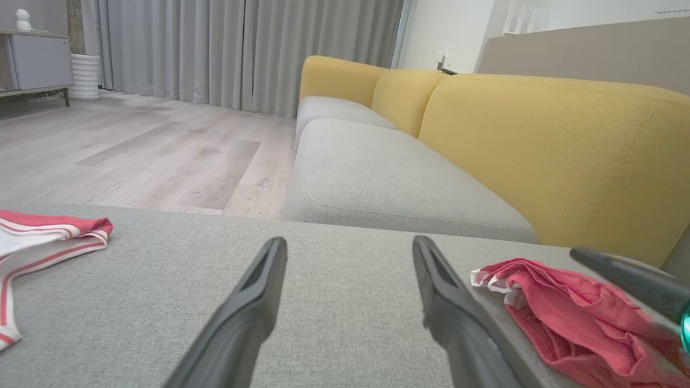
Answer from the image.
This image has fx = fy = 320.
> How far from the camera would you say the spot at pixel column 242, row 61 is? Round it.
3.41 metres
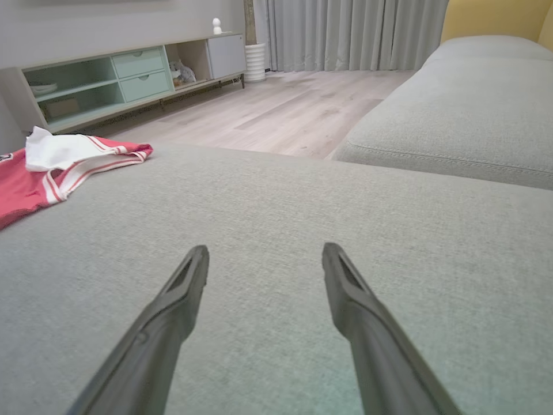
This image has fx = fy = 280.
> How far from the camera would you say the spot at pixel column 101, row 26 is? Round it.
2.02 metres
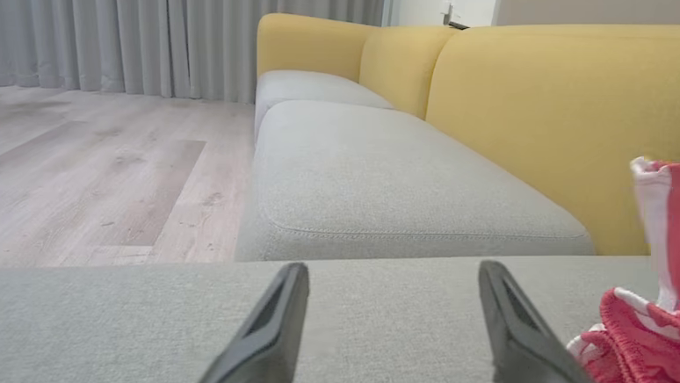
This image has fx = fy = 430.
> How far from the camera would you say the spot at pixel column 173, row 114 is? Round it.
2.90 metres
